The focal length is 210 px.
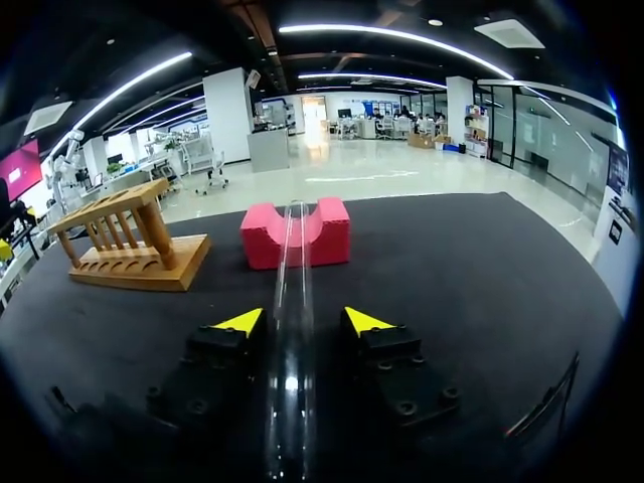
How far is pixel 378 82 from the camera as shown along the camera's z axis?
15.840ft

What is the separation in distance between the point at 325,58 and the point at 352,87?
136.0 centimetres

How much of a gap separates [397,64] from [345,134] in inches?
103.52

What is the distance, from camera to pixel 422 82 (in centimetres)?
441.5

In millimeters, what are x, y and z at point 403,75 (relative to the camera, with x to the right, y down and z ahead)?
(2714, -4586, 4437)

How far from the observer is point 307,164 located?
3.71 meters

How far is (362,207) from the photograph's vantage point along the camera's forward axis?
0.25 meters

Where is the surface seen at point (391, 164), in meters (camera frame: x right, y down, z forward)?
(1.481, -1.249, 3.470)

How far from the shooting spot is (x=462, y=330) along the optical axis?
0.311 feet

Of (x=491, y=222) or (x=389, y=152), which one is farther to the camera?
(x=389, y=152)

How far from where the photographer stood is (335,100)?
5110mm

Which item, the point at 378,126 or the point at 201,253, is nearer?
the point at 201,253

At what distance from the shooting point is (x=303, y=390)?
0.08 metres

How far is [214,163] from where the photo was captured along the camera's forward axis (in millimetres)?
2886

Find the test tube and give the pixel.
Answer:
(290,302)

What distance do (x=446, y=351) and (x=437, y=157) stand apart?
5087 mm

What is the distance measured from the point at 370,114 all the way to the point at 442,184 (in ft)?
12.63

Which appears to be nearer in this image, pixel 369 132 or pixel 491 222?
pixel 491 222
